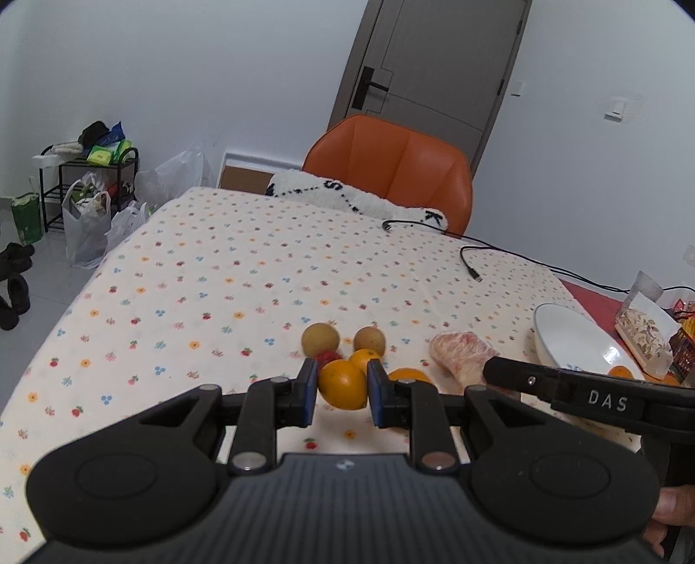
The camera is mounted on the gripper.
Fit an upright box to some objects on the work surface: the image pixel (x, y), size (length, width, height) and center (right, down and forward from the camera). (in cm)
- brown round fruit: [318, 339], [2.3, 1.8, 2.3], [-2.0, 4.4, 22.4] cm

